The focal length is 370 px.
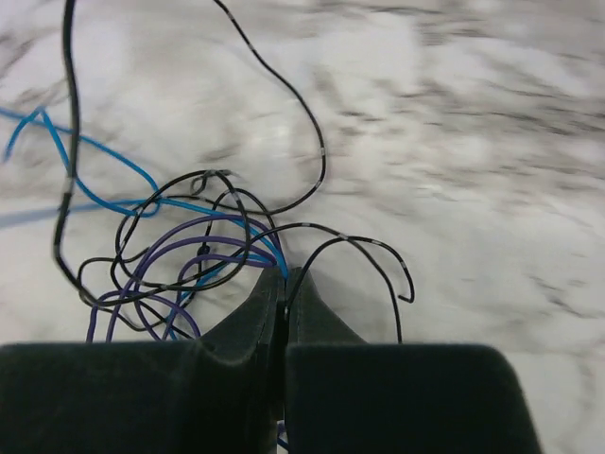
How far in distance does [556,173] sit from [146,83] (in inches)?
6.56

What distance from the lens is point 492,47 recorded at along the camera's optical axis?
13.7cm

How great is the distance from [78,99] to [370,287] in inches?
5.83

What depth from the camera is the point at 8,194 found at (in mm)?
167

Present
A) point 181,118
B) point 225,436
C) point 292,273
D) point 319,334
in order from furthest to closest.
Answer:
point 181,118 → point 292,273 → point 319,334 → point 225,436

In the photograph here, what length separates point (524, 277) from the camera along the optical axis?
0.465ft

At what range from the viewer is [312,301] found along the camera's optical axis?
0.104 m

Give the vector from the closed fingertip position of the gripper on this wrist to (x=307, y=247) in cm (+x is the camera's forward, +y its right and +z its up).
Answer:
(0.3, 0.7, 1.2)

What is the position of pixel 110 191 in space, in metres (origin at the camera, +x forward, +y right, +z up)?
(0.161, -0.085, 0.016)

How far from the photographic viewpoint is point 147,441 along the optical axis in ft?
0.094

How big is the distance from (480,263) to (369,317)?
0.159 ft

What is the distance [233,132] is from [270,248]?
0.163 ft

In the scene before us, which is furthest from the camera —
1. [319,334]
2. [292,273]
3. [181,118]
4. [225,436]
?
[181,118]

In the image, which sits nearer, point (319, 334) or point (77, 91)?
point (319, 334)

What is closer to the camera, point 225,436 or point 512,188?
point 225,436

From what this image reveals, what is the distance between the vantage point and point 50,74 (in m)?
0.160

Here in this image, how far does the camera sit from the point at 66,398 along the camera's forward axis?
0.031m

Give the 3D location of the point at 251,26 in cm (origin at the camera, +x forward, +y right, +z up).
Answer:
(14.8, -2.1, 8.1)

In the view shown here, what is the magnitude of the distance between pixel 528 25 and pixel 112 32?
165 millimetres

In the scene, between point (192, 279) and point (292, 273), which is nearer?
point (292, 273)

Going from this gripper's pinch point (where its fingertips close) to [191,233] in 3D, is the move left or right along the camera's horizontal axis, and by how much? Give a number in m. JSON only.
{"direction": "left", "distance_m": 0.042}

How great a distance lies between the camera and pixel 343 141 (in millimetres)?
147

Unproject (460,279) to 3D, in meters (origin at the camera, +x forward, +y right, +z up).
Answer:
(0.145, 0.061, -0.020)

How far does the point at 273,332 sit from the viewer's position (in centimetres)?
8.4

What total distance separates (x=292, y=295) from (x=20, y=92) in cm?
15.6

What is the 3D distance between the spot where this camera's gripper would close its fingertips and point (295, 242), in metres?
0.015

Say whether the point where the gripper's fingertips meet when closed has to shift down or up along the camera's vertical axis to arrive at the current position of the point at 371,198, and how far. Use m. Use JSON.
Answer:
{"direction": "up", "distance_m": 0.032}
